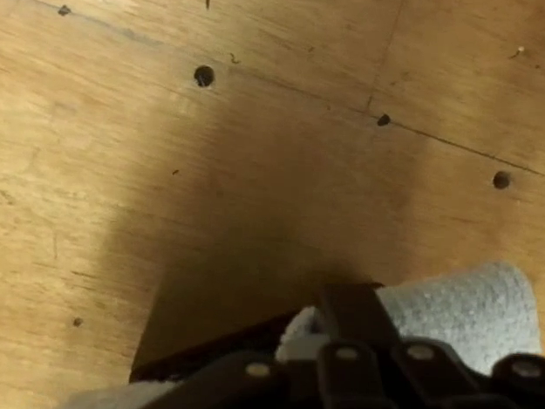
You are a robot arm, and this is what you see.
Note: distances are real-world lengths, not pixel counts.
[request] Judging from the image, how far is the point at (378, 112) from the point at (194, 79)? Reply in plain English.
[reply] As the crow flies, the point at (378, 112) to the point at (194, 79) is 0.092 meters.
[request] How far is the point at (478, 151) from me, looking through this camera? Reply in plain English.
[reply] In this image, the depth of the point at (478, 151) is roughly 0.332 meters.
[request] What is the Euclidean distance between the point at (445, 98) and the point at (153, 248)? Reply in plain English.
[reply] A straight line from the point at (445, 98) to the point at (153, 248) would be 0.162 meters long.
